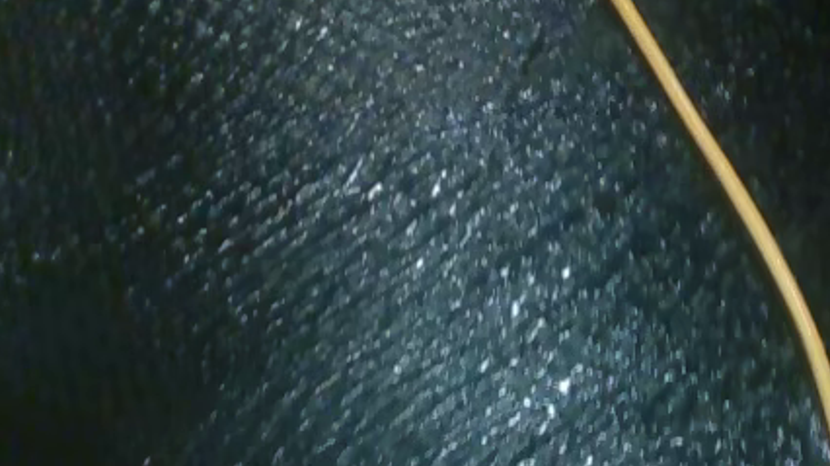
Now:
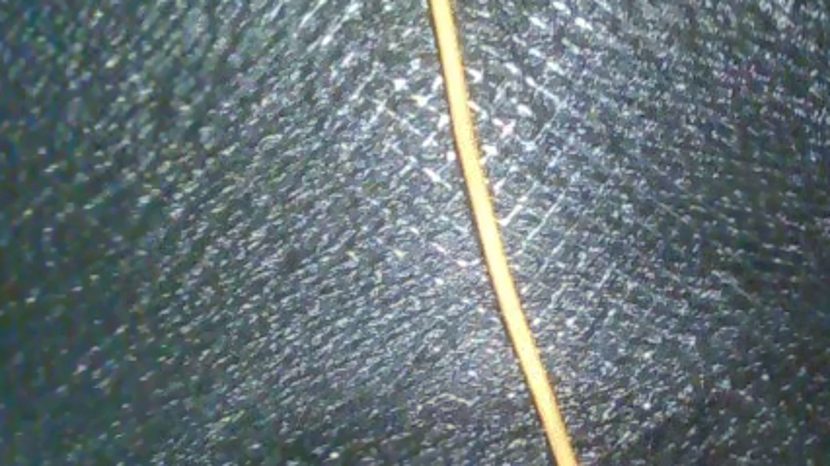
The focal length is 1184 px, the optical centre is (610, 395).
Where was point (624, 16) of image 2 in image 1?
out of view
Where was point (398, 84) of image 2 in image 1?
out of view
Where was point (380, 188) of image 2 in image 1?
out of view
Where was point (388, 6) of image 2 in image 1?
out of view
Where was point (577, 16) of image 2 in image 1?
out of view
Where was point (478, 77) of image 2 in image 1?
out of view
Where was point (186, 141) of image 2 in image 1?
out of view
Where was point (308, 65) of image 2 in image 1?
out of view
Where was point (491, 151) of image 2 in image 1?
out of view
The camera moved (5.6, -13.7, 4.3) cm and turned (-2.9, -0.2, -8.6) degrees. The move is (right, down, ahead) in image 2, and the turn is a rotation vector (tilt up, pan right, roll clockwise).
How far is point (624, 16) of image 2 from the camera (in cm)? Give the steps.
Match in image 1: out of view, so can't triangulate
Depth ~ 39.2 cm
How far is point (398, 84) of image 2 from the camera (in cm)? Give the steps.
Match in image 1: out of view, so can't triangulate
Depth ~ 38.2 cm
